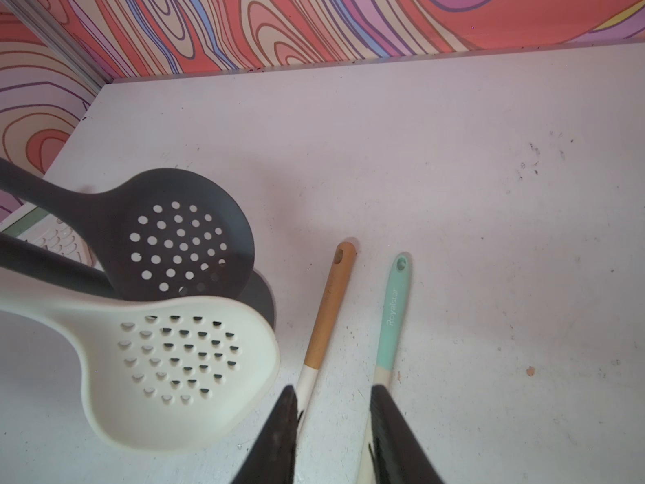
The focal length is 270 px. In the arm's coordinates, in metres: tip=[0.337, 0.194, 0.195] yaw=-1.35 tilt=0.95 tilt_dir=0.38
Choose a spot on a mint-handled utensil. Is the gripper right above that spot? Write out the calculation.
Mint-handled utensil: pixel (399, 284)
Spot straight below the gripper: (376, 397)
Gap right in the picture ≈ 0.030 m
Gap up in the picture ≈ 0.098 m
Picture right, in the arm's axes = (cos(yaw), sin(yaw)) = (cos(-1.35), sin(-1.35)) = (0.219, -0.976)
Picture up, in the arm's axes = (-sin(yaw), cos(yaw)) = (0.976, 0.219)
Move = gap right × picture right + gap up × picture up = 0.030 × (0.219, -0.976) + 0.098 × (0.976, 0.219) = (0.102, -0.008) m
Target = tip + move = (0.337, 0.194) + (0.102, -0.008) = (0.439, 0.186) m
Length of the move = √(0.102² + (-0.008)²) = 0.102 m
Lined up (within 0.02 m)? 0.102 ≥ 0.02, so no
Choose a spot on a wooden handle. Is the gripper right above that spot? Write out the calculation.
Wooden handle: pixel (342, 267)
Spot straight below the gripper: (376, 397)
Gap right in the picture ≈ -0.028 m
Gap up in the picture ≈ 0.115 m
Picture right, in the arm's axes = (cos(yaw), sin(yaw)) = (cos(-1.35), sin(-1.35)) = (0.219, -0.976)
Picture up, in the arm's axes = (-sin(yaw), cos(yaw)) = (0.976, 0.219)
Move = gap right × picture right + gap up × picture up = -0.028 × (0.219, -0.976) + 0.115 × (0.976, 0.219) = (0.106, 0.053) m
Target = tip + move = (0.337, 0.194) + (0.106, 0.053) = (0.443, 0.247) m
Length of the move = √(0.106² + 0.053²) = 0.119 m
Lined up (within 0.02 m)? 0.119 ≥ 0.02, so no
